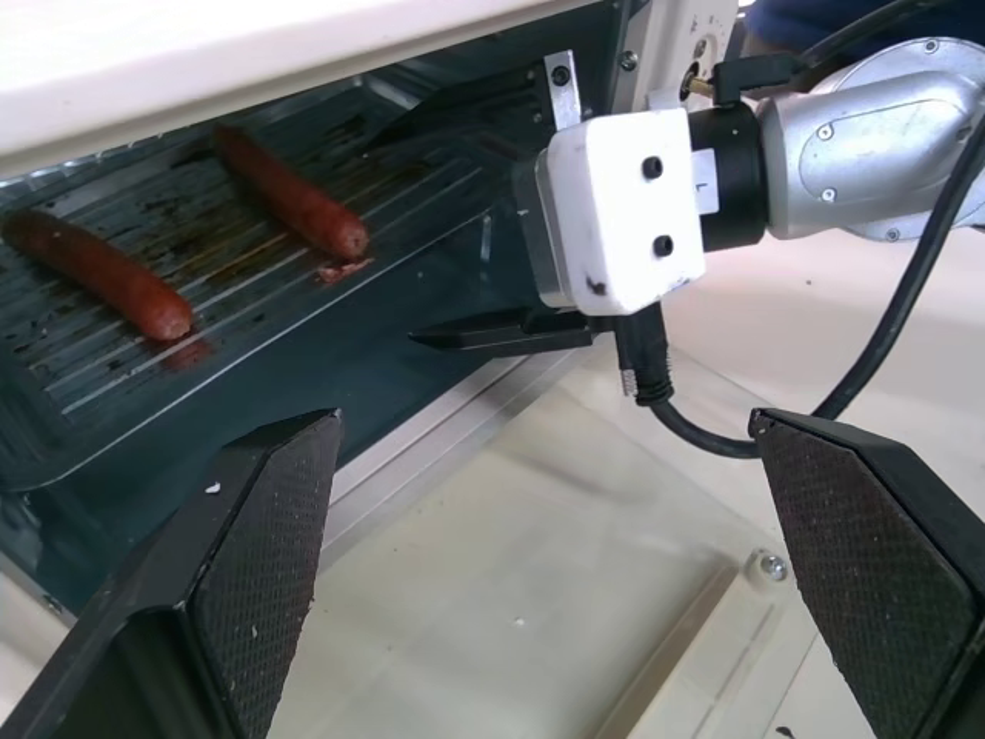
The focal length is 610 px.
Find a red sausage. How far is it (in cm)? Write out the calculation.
Location: (59, 245)
Edge pixels: (87, 289), (115, 248)
Apparent size = sqrt((115 - 87)^2 + (289 - 248)^2) = 50 px
True size ≈ 1.9 cm
Distance = focal length * true size / apparent size = 610 * 1.9 / 50 = 23.2 cm
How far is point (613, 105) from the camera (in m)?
0.227
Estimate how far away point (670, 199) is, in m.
0.150
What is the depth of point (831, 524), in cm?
8.0
